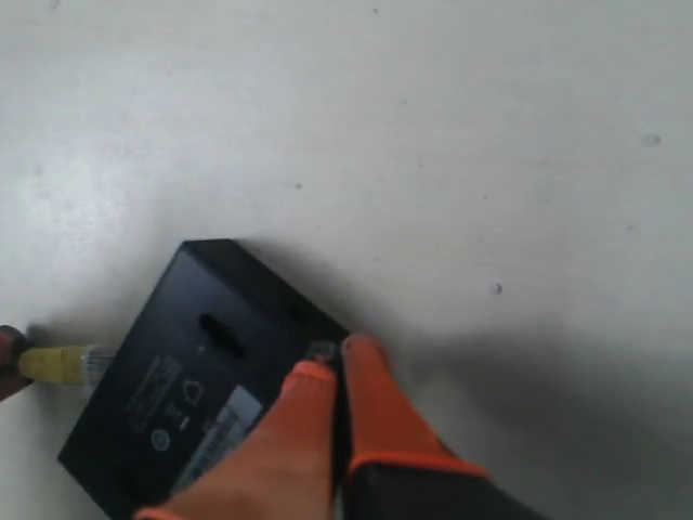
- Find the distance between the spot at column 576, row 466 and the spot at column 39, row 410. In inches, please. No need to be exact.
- 7 inches.
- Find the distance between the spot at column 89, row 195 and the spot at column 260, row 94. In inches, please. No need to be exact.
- 3 inches.
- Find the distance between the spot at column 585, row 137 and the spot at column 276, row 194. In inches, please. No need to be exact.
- 3 inches.
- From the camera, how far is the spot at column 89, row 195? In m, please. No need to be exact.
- 0.19 meters.
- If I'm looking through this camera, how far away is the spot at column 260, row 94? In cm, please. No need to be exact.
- 16 centimeters.
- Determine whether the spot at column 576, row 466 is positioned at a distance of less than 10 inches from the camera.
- Yes.
